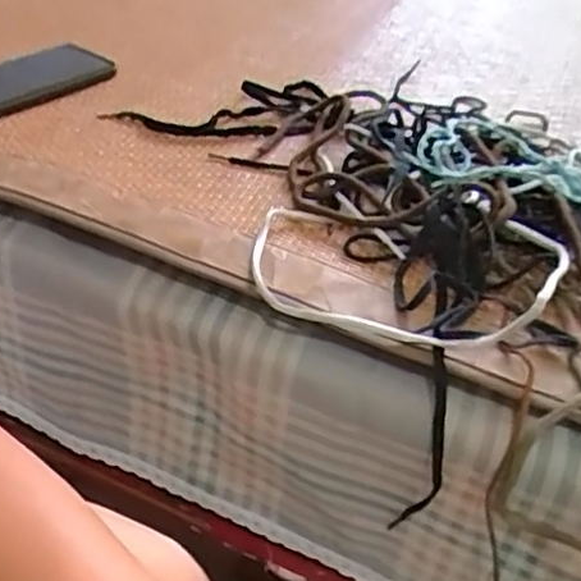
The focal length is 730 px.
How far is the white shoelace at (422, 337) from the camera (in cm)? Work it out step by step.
Opposite edges: (250, 255), (567, 273)
Real span ≈ 19.9 cm
Span in the image = √((567 - 250)² + (273 - 255)²) = 318 px
Depth = focal length · real span / span in the image = 730 · 19.9 / 318 = 45.7 cm
